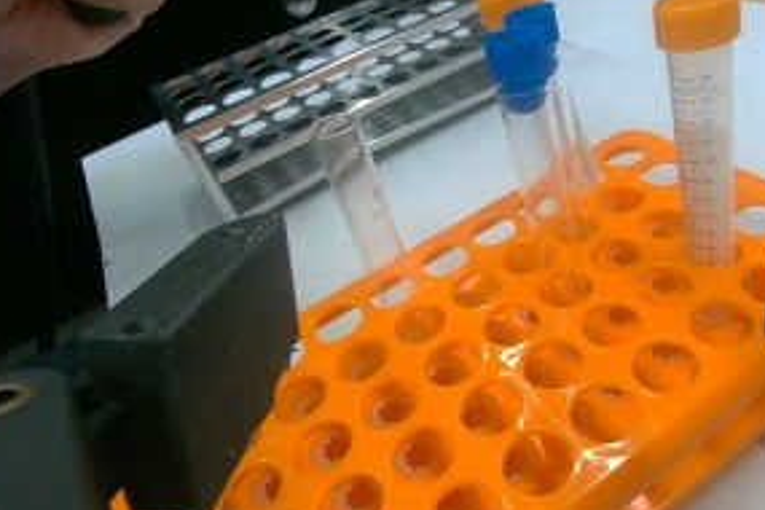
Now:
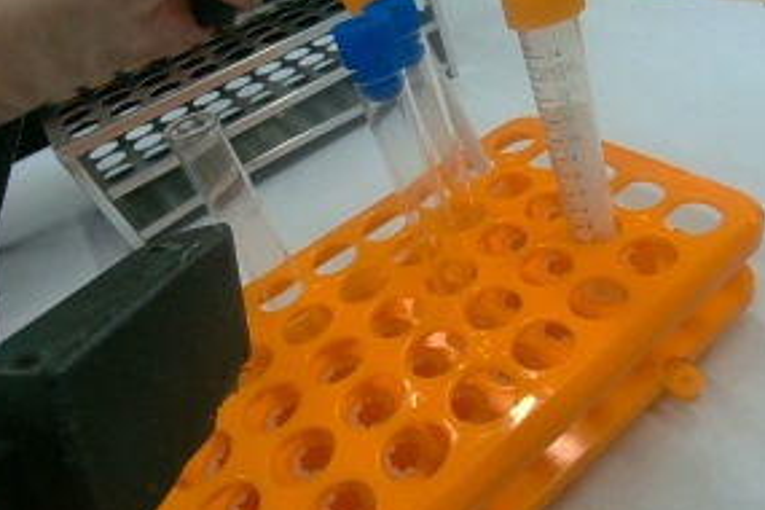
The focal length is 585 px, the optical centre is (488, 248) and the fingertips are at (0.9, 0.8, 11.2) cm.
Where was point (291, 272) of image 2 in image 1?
[404, 269]
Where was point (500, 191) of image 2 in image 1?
[607, 204]
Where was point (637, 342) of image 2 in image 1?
[759, 373]
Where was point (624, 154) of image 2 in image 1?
[742, 176]
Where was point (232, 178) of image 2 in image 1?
[361, 178]
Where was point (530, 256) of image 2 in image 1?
[645, 274]
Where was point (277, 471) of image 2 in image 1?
[398, 467]
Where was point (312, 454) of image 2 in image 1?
[417, 452]
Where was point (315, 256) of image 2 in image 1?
[425, 255]
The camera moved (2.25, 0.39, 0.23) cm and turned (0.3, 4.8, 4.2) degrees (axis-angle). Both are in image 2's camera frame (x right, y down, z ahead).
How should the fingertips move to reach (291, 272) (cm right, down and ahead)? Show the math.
Same point in image 1: (404, 269)
Lens distortion: small
Corrected for the turn = (404, 269) rotated by (-0.3, -4.8, -4.2) degrees = (355, 280)
Disparity in x = 355 − 291 = 64 px
Pixels from centre = 355 − 488 = -133 px
Depth = (focal length × move right − pixels from centre × move ahead) / disparity = (585 × 2.25 − (-133) × 0.23) / 64 = (1316.25 − (-30.59)) / 64 = 1346.84 / 64 = 21.0 cm
Right of the camera = (x − centre x) × depth / focal length = (291 − 488) × 21.0 / 585 = -7.1 cm
Down from the camera = (y − centre y) × depth / focal length = (272 − 248) × 21.0 / 585 = 0.9 cm
Offset = (right, down, depth) − fingertips = (-7.1, 0.9, 21.0) − (0.9, 0.8, 11.2) = (-8.0, 0.1, 9.8) cm
Would closing now pinch that exact spot? no
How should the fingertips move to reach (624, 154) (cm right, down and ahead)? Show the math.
Same point in image 1: (742, 176)
Lens distortion: small
Corrected for the turn = (742, 176) rotated by (-0.3, -4.8, -4.2) degrees = (680, 165)
Disparity in x = 680 − 624 = 56 px
Pixels from centre = 680 − 488 = 192 px
Depth = (focal length × move right − pixels from centre × move ahead) / disparity = (585 × 2.25 − 192 × 0.23) / 56 = (1316.25 − 44.16) / 56 = 1272.09 / 56 = 22.7 cm
Right of the camera = (x − centre x) × depth / focal length = (624 − 488) × 22.7 / 585 = 5.3 cm
Down from the camera = (y − centre y) × depth / focal length = (154 − 248) × 22.7 / 585 = -3.6 cm
Offset = (right, down, depth) − fingertips = (5.3, -3.6, 22.7) − (0.9, 0.8, 11.2) = (4.4, -4.4, 11.5) cm
Would closing now pinch that exact spot? no
